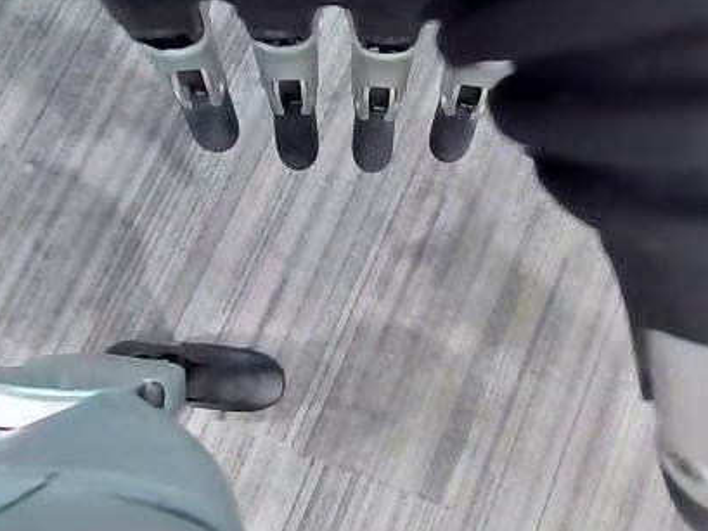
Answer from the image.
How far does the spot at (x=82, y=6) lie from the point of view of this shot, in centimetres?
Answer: 61.1 centimetres
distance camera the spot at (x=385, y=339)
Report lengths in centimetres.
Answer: 63.2 centimetres
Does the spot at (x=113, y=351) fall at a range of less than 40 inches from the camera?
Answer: yes
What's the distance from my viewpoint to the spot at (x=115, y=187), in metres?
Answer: 0.604 metres
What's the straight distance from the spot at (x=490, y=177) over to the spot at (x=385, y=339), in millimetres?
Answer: 237 millimetres
